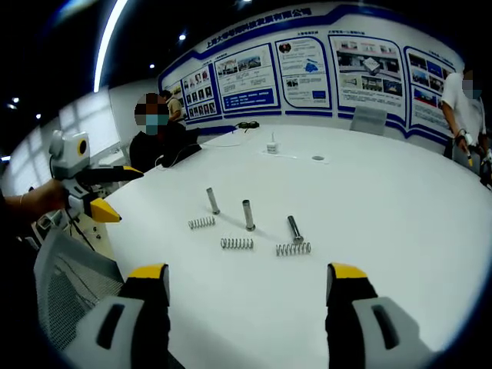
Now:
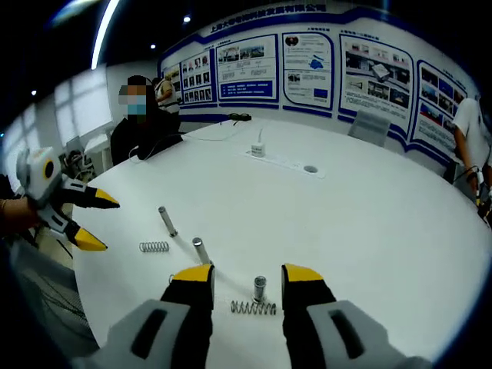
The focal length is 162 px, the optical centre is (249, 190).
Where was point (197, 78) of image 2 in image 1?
[200, 93]
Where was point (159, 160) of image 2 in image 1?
[185, 165]
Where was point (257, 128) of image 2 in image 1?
[267, 132]
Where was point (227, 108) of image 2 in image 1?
[232, 119]
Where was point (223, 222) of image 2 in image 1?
[256, 199]
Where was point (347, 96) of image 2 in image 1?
[343, 94]
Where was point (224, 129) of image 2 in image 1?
[237, 136]
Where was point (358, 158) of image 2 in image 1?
[358, 146]
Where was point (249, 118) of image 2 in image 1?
[257, 125]
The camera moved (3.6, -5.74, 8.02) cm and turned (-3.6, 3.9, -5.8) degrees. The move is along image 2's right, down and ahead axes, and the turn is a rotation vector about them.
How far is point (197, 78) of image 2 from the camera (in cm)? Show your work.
Same point in image 1: (200, 93)
Lens distortion: too large to triangulate
Depth ≈ 257.8 cm
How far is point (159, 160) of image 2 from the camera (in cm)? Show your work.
Same point in image 1: (185, 165)
Lens distortion: too large to triangulate
Depth ≈ 53.0 cm
